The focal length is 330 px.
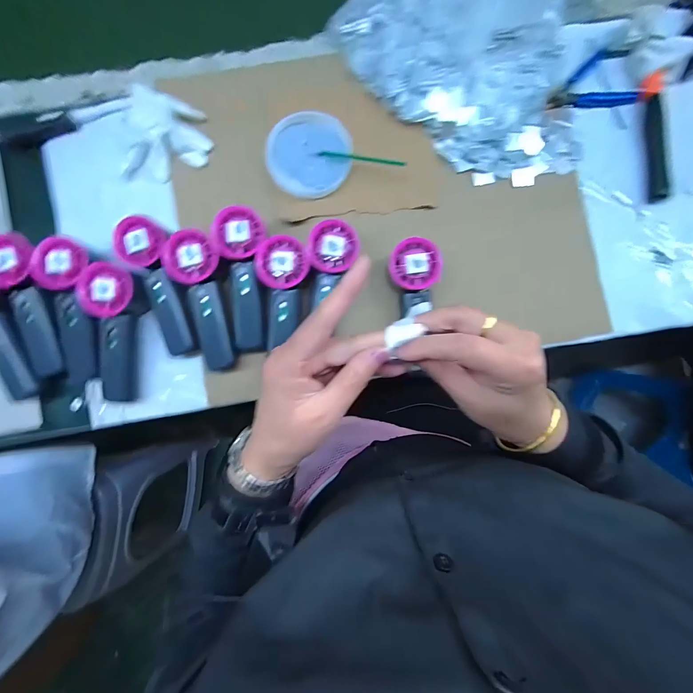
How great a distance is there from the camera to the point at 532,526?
8.17 inches

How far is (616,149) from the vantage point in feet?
1.443

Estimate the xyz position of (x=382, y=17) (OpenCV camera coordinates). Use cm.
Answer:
(4.4, -39.9, 40.5)

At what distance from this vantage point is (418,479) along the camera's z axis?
10.41 inches

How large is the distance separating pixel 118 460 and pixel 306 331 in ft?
2.903

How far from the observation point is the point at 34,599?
0.496m

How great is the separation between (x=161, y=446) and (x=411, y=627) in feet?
3.320

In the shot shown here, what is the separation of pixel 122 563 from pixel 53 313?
62.5 centimetres

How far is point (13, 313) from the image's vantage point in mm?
369

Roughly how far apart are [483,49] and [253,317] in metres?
0.423

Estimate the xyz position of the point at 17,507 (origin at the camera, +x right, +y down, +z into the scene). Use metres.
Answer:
(-0.516, 0.251, 0.523)

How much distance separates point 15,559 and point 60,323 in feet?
1.320

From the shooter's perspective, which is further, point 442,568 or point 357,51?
point 357,51

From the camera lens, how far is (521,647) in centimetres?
15.4

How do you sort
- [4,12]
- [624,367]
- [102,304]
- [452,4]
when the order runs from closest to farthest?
[102,304], [452,4], [4,12], [624,367]

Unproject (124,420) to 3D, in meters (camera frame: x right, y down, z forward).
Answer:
(-0.271, 0.091, 0.407)

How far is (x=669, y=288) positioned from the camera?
0.426 meters

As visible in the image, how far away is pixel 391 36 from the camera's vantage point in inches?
16.00

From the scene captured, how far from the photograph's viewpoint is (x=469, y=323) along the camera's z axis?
245 millimetres

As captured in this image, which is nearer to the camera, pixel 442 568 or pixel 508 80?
pixel 442 568

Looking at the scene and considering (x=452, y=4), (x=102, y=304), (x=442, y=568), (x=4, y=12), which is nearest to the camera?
(x=442, y=568)

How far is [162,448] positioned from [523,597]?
1024 mm
